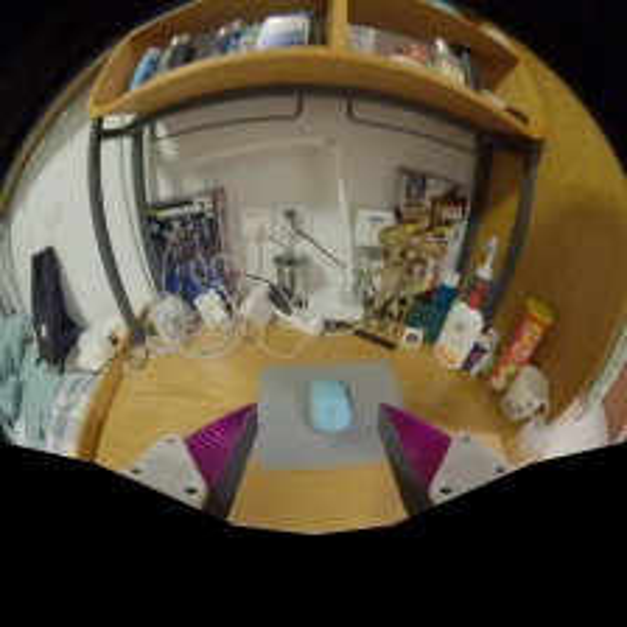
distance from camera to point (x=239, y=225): 22.2 in
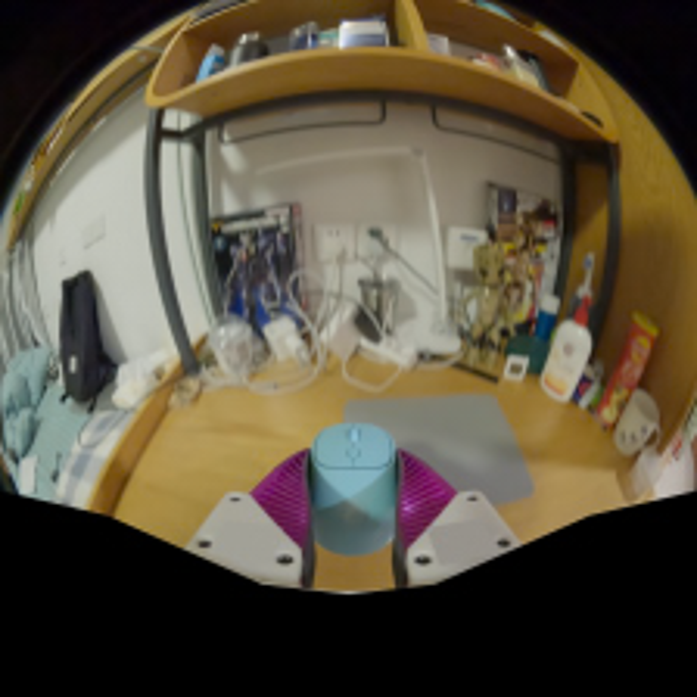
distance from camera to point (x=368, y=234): 21.8 in
